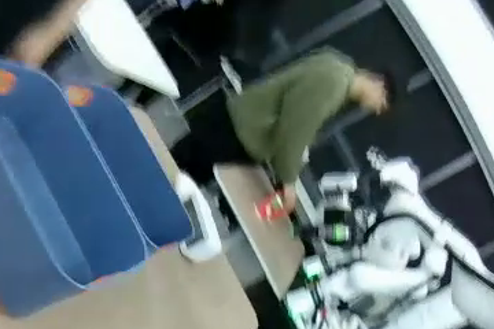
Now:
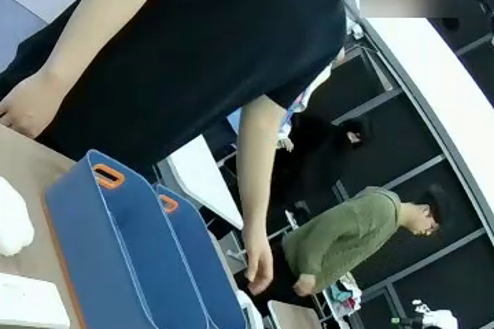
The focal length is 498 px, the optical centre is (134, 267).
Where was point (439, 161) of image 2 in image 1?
[379, 5]
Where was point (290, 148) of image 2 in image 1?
[220, 2]
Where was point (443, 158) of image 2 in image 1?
out of view
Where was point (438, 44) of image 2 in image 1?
out of view
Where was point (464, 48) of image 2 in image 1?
out of view
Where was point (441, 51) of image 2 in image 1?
out of view
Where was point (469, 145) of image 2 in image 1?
out of view
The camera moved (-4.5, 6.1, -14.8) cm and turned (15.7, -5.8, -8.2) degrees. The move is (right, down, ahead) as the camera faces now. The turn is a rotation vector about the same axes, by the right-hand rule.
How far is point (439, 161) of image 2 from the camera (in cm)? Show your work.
Match in image 1: (379, 5)
Lens distortion: too large to triangulate
Depth ≈ 395.7 cm
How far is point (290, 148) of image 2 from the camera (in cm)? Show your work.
Match in image 1: (220, 2)
Lens distortion: too large to triangulate
Depth ≈ 338.6 cm
